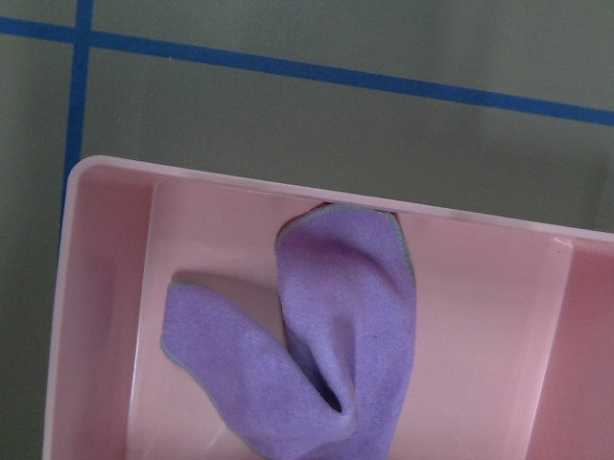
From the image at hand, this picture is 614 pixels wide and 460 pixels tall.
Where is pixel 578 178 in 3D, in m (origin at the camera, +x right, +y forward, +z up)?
(0.194, 0.318, 0.036)

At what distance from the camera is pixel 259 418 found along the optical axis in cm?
27.9

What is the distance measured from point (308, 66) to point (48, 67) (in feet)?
0.555

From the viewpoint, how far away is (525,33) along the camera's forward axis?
0.991 feet

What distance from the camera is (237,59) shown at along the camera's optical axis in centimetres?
29.3

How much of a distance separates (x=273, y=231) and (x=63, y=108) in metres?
0.160

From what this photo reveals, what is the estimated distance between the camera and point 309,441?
0.914 ft

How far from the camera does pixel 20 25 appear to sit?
0.929 feet

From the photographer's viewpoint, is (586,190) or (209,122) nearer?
(209,122)

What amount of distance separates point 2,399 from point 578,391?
1.327 feet

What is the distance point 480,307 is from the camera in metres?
0.323

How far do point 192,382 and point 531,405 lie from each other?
253 mm

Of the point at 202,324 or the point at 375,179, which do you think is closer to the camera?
the point at 202,324

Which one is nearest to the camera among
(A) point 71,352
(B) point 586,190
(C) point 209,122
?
(A) point 71,352

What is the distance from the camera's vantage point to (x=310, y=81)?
0.977ft

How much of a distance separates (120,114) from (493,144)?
0.255m

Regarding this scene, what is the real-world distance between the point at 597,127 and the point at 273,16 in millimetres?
238

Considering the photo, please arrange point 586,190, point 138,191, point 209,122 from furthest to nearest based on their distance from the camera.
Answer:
point 586,190
point 209,122
point 138,191

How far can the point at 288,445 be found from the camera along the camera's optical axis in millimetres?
289

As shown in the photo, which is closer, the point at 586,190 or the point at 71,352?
the point at 71,352

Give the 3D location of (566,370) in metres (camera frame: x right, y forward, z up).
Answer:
(0.185, 0.316, -0.102)

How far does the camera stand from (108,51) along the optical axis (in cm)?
28.8

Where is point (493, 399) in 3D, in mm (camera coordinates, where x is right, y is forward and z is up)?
(139, 333, -128)
